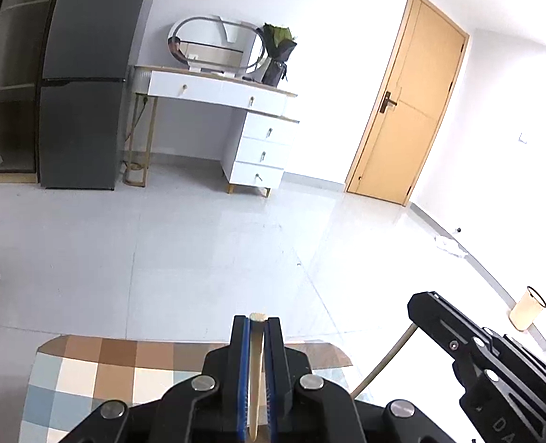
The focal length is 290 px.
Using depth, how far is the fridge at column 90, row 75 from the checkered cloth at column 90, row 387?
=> Around 1.42 m.
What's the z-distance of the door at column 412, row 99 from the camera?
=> About 2.37 m from the camera.
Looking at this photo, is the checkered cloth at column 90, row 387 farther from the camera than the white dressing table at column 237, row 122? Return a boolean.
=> false
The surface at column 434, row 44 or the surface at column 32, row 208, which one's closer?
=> Pretty sure it's the surface at column 32, row 208.
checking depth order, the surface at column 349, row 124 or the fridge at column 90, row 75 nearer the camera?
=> The fridge at column 90, row 75 is closest.
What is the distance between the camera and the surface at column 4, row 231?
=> It's roughly 0.91 m from the lens.
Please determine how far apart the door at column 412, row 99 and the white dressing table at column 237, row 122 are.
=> About 1.74 m apart.
